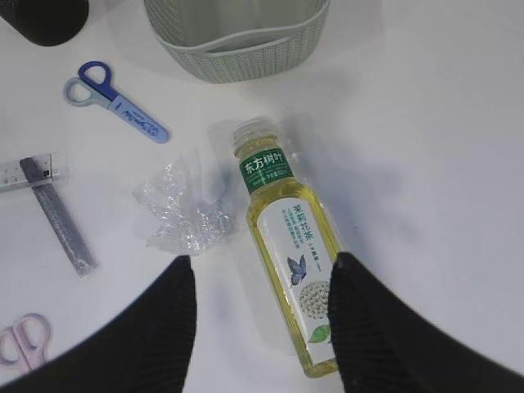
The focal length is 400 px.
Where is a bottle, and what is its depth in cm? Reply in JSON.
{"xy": [293, 235], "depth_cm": 30.1}
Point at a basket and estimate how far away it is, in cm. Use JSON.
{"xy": [224, 41], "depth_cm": 30.1}
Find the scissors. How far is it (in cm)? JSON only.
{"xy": [104, 96], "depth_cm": 40.7}
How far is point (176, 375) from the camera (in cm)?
9.7
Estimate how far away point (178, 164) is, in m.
0.387
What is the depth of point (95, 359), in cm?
6.8
